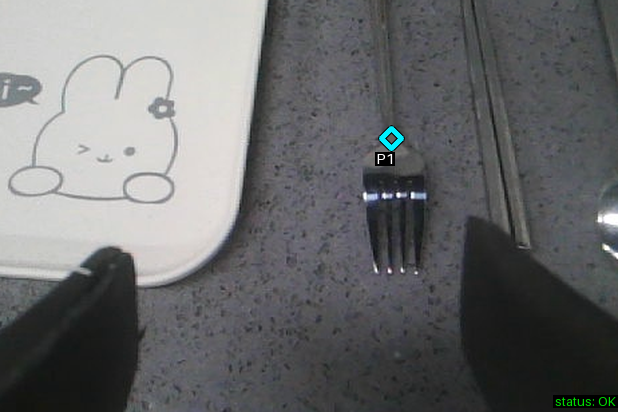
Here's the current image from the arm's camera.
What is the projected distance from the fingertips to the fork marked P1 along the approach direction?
Approx. 151 millimeters
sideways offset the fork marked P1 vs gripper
Right by 37 millimeters
